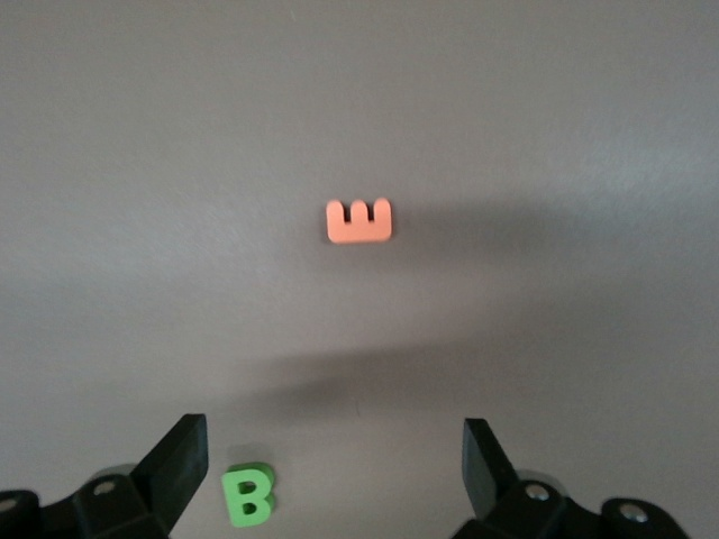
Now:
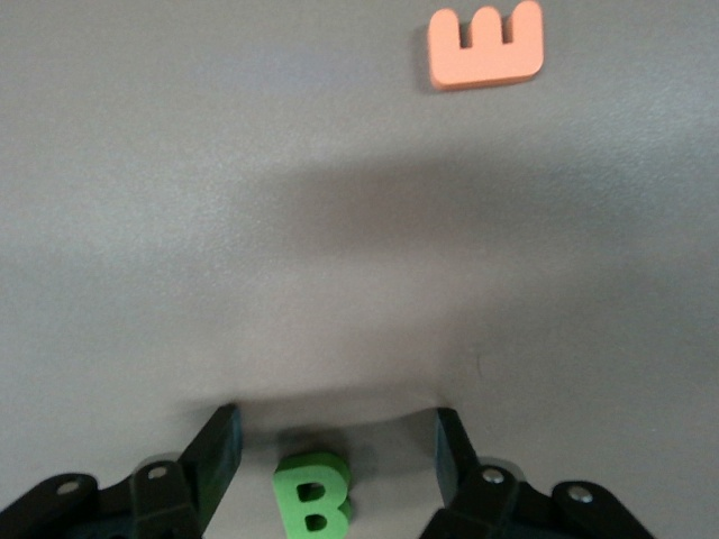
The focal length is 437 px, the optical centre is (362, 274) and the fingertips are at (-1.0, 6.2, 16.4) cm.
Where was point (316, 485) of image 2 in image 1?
[250, 483]
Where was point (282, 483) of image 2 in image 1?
[228, 481]
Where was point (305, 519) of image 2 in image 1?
[242, 506]
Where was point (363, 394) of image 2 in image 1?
[284, 424]
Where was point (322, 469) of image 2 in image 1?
[255, 472]
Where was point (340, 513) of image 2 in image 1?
[266, 502]
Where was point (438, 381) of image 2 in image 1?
[333, 417]
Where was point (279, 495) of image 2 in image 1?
[226, 489]
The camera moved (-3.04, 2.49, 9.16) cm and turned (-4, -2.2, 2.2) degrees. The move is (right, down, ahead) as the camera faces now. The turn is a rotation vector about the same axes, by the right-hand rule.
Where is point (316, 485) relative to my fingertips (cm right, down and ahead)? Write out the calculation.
Same point in image 1: (250, 483)
Lens distortion: small
Corrected for the turn = (250, 483) rotated by (4, 2.2, -2.2) degrees = (278, 449)
Shift in x = 278 − 316 = -38 px
Pixels from centre = 278 − 362 = -84 px
Depth = (focal length × move right − pixels from centre × move ahead) ÷ shift = (437 × (-3.04) − (-84) × 9.16) ÷ (-38) = (-1328.48 − (-769.44)) ÷ (-38) = -559.04 ÷ (-38) = 14.7 cm
Right of the camera = (x − centre x) × depth ÷ focal length = (316 − 362) × 14.7 ÷ 437 = -1.5 cm
Down from the camera = (y − centre y) × depth ÷ focal length = (485 − 274) × 14.7 ÷ 437 = 7.1 cm
From the fingertips = (right, down, depth) − fingertips = (-1.5, 7.1, 14.7) − (-1.0, 6.2, 16.4) = (-0.5, 0.9, -1.7) cm
Would closing now pinch that exact spot? yes
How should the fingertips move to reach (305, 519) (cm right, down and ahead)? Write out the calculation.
Same point in image 1: (242, 506)
Lens distortion: small
Corrected for the turn = (242, 506) rotated by (4, 2.2, -2.2) degrees = (272, 470)
Shift in y = 470 − 519 = -49 px
Pixels from centre = 470 − 274 = 196 px
Depth = (focal length × move down − pixels from centre × move ahead) ÷ shift = (437 × 2.49 − 196 × 9.16) ÷ (-49) = (1088.13 − 1795.36) ÷ (-49) = -707.23 ÷ (-49) = 14.4 cm
Right of the camera = (x − centre x) × depth ÷ focal length = (305 − 362) × 14.4 ÷ 437 = -1.9 cm
Down from the camera = (y − centre y) × depth ÷ focal length = (519 − 274) × 14.4 ÷ 437 = 8.1 cm
From the fingertips = (right, down, depth) − fingertips = (-1.9, 8.1, 14.4) − (-1.0, 6.2, 16.4) = (-0.9, 1.9, -2.0) cm
Would closing now pinch that exact spot? maybe
